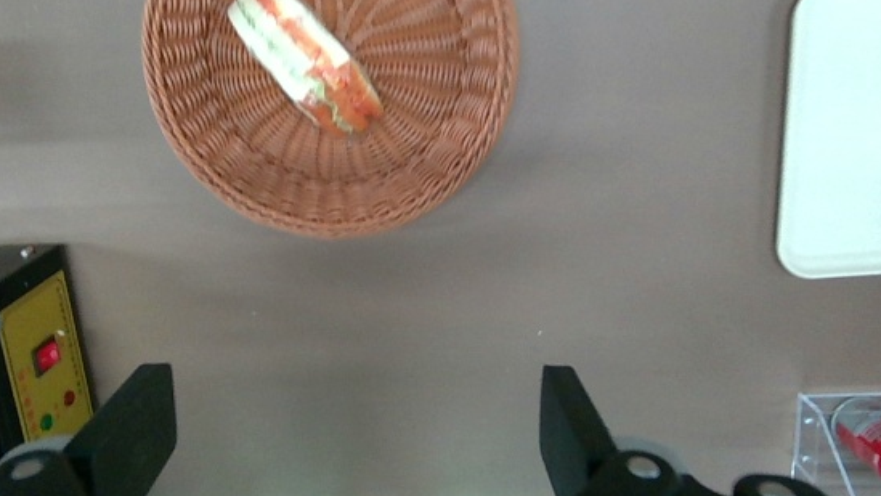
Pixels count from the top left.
<question>Along the gripper frame's vertical axis, how far is the reddish-brown wicker basket at [435, 129] from where the gripper points, in centimeters? Digits only. Use signs: + is down.</question>
<answer>-3</answer>
<question>sideways + vertical offset from gripper axis to the sandwich at [307, 73]
I need it in centimeters. Digits only. Count right and down as positive.</question>
<answer>-5, -8</answer>
<question>How far ahead along the tool axis is the reddish-brown wicker basket at [435, 129] from the TCP, in centimeters? Digits only.</question>
<answer>38</answer>
<question>Forward distance along the tool axis, fingertips to the sandwich at [307, 73], in centimeters? Digits only.</question>
<answer>27</answer>
<question>Where does the reddish-brown wicker basket at [435, 129] sit laterally compared with the fingertips, in centimeters? Digits only. Count right as positive.</question>
<answer>4</answer>
